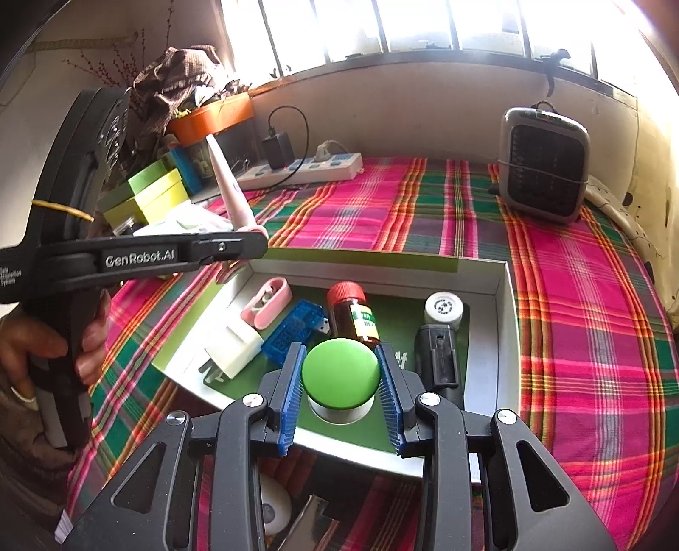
Calculate the distance from point [288, 73] to point [456, 102].
[A] 28.8 centimetres
[B] 58.2 centimetres
[C] 40.9 centimetres
C
Measure point [343, 161] to point [341, 321], straight line.
[A] 33.6 centimetres
[B] 16.8 centimetres
A
What's the distance to point [341, 321] from the camera position?
[A] 3.6 centimetres
[B] 35.5 centimetres
[C] 16.6 centimetres
[D] 7.7 centimetres
C
What distance is point [456, 102] from the camera at?
[A] 24.2 centimetres
[B] 16.5 centimetres
[C] 11.3 centimetres
[D] 35.4 centimetres
D
Which lies at the greater depth: point [237, 213] or point [244, 441]?
[A] point [244, 441]
[B] point [237, 213]
B
Identify whichever of point [288, 73] and point [253, 452] lies farther from the camera.
[A] point [288, 73]
[B] point [253, 452]
A
